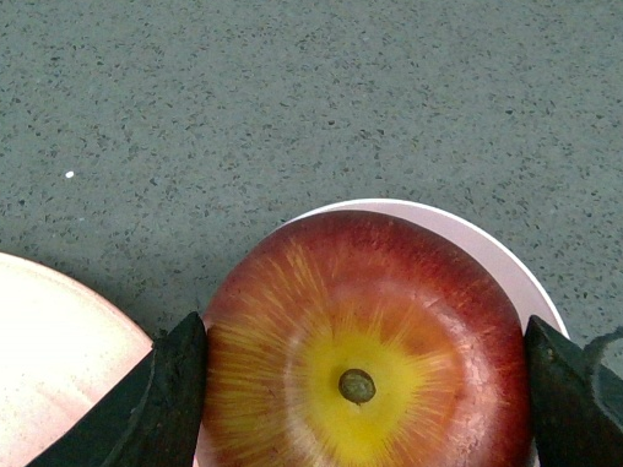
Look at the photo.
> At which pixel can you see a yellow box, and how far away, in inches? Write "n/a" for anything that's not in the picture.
n/a
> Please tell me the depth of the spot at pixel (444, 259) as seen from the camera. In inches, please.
About 4 inches.
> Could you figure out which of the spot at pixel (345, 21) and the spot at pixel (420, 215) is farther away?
The spot at pixel (345, 21) is further.
